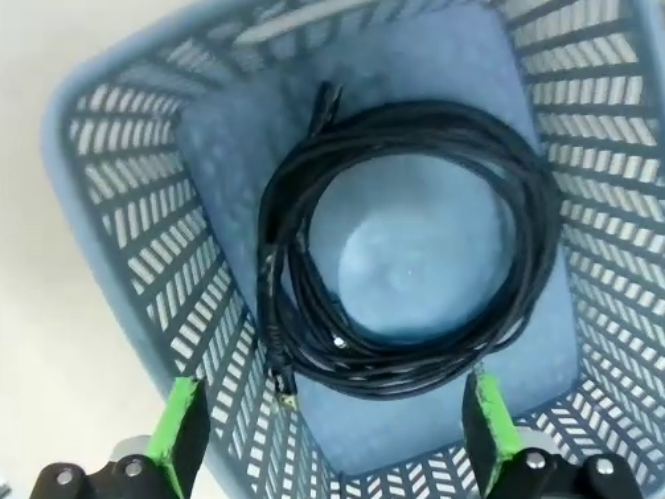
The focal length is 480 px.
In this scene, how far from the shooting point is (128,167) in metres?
0.185

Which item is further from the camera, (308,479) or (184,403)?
(308,479)

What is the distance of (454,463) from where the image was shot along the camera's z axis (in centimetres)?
30.5

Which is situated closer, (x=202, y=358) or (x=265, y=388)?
(x=202, y=358)

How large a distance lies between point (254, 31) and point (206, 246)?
12.4cm

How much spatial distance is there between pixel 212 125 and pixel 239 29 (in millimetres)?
108

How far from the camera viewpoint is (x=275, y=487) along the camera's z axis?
0.221 m

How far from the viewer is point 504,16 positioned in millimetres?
237

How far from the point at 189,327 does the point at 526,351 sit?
22.9 cm

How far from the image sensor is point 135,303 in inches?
6.24

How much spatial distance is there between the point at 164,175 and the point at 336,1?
0.117 metres

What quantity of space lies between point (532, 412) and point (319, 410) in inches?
6.21

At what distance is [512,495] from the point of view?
8.4cm

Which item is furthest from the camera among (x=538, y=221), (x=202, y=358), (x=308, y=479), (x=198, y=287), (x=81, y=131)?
(x=308, y=479)

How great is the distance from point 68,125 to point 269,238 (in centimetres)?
12.4

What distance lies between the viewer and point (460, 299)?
29.4 cm

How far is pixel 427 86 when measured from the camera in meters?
0.255

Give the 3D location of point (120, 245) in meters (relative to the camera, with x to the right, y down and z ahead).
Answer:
(-0.076, -0.002, 0.160)

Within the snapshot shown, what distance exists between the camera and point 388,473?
0.322 m

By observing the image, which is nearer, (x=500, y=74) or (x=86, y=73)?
(x=86, y=73)

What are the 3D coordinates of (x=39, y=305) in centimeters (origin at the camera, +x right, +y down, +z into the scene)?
(-20.4, 3.8, 28.7)

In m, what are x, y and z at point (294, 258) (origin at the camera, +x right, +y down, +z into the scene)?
(-0.022, 0.005, 0.268)

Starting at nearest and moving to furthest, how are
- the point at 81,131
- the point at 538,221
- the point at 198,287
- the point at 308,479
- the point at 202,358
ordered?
1. the point at 81,131
2. the point at 202,358
3. the point at 198,287
4. the point at 538,221
5. the point at 308,479
